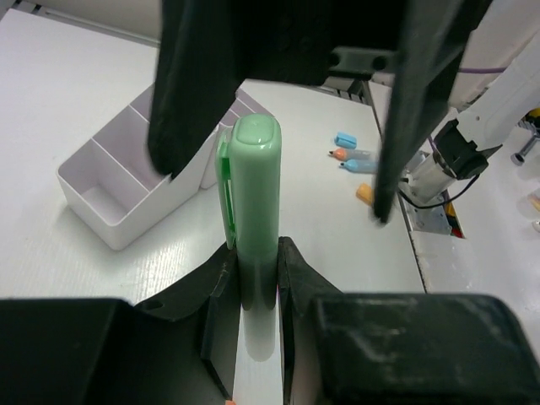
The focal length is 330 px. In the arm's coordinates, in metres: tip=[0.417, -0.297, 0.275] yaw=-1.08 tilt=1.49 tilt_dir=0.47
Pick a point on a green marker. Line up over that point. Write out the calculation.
Green marker: pixel (248, 156)
Spot straight below the gripper: (191, 353)
Gap right in the picture ~ -0.022 m, after correcting for the viewing angle (in raw pixels, the point is right of the landing spot)
Gap up in the picture ~ -0.013 m, after correcting for the viewing angle (in raw pixels, the point is above the landing spot)
Picture right, in the arm's axes = (cos(yaw), sin(yaw)) = (cos(-1.08), sin(-1.08)) = (0.471, -0.882)
Picture up, in the arm's axes = (-sin(yaw), cos(yaw)) = (0.882, 0.471)
Move = gap right * picture right + gap up * picture up = -0.022 * (0.471, -0.882) + (-0.013) * (0.882, 0.471) = (-0.022, 0.013) m
New position = tip + move = (0.417, -0.297) + (-0.022, 0.013) = (0.395, -0.284) m
Length of the move = sqrt((-0.022)**2 + 0.013**2) = 0.026 m
Lined up before the move (within 0.02 m)? 0.026 >= 0.02, so no
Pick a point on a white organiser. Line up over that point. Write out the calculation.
White organiser: pixel (113, 189)
Spot straight below the gripper: (191, 353)
Gap right in the picture ~ -0.123 m
Gap up in the picture ~ 0.173 m
Picture right, in the arm's axes = (cos(yaw), sin(yaw)) = (cos(-1.08), sin(-1.08)) = (0.471, -0.882)
Picture up, in the arm's axes = (-sin(yaw), cos(yaw)) = (0.882, 0.471)
Move = gap right * picture right + gap up * picture up = -0.123 * (0.471, -0.882) + 0.173 * (0.882, 0.471) = (0.095, 0.190) m
New position = tip + move = (0.417, -0.297) + (0.095, 0.190) = (0.512, -0.107) m
Length of the move = sqrt(0.095**2 + 0.190**2) = 0.212 m
Lined up before the move (within 0.02 m)? 0.212 >= 0.02, so no
